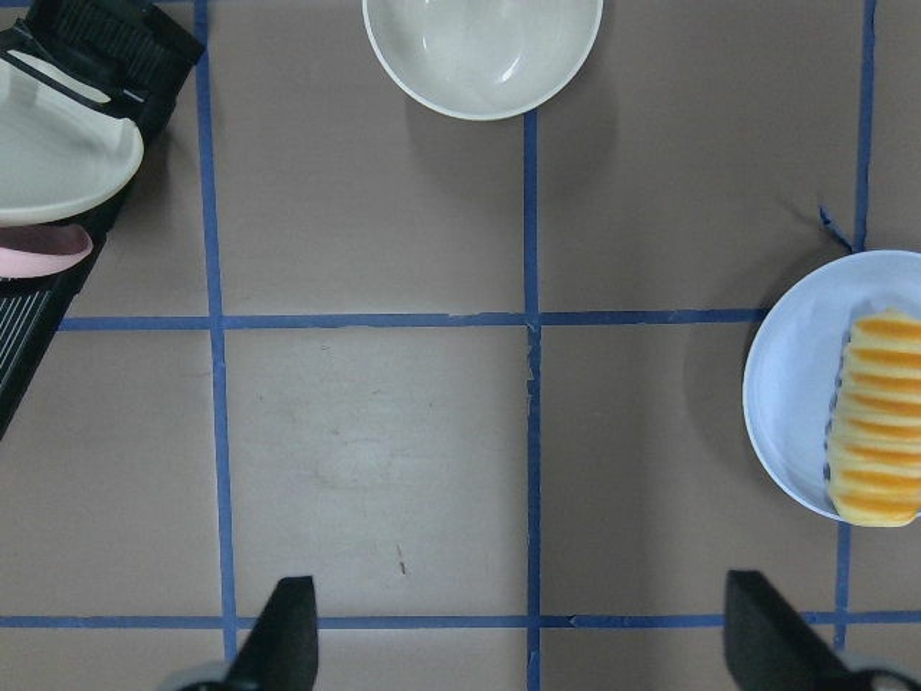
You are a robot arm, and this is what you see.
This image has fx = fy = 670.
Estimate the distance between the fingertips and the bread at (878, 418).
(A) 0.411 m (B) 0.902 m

A

